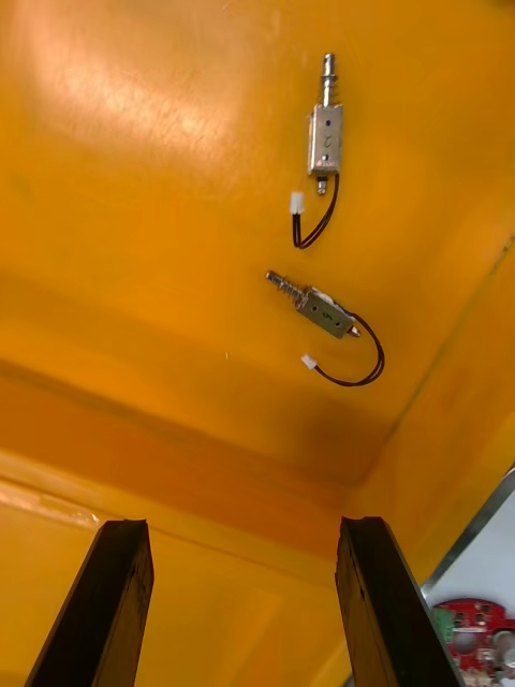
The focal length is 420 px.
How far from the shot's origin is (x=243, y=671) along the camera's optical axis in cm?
33.1

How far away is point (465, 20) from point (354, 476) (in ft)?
0.84

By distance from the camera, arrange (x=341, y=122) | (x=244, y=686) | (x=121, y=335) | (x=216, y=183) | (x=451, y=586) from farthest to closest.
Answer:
(x=244, y=686), (x=451, y=586), (x=121, y=335), (x=216, y=183), (x=341, y=122)

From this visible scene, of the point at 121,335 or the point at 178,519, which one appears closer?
the point at 178,519

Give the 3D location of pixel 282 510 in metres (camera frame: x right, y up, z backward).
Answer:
(0.020, -0.099, -0.236)

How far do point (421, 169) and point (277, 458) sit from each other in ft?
0.62

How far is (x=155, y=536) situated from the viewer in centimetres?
21.0

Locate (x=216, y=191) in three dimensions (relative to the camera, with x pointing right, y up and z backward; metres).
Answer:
(-0.016, 0.074, -0.219)

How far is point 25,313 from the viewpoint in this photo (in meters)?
0.24

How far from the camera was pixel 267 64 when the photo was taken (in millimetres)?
201

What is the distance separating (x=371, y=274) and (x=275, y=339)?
0.07 m

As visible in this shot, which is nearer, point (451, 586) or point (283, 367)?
point (283, 367)

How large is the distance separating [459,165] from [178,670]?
1.346ft

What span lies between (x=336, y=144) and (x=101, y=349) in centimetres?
16.8

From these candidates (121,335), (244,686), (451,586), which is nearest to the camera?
(121,335)

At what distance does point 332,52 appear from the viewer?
0.20 m

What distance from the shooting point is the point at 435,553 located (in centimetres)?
21.2

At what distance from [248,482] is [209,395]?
56mm

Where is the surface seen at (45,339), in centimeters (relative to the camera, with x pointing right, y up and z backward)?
(-11.8, -0.4, -24.5)

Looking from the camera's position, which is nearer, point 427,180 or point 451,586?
point 427,180

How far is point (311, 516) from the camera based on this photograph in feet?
0.79

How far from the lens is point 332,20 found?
195mm

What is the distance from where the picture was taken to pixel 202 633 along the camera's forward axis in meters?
0.32
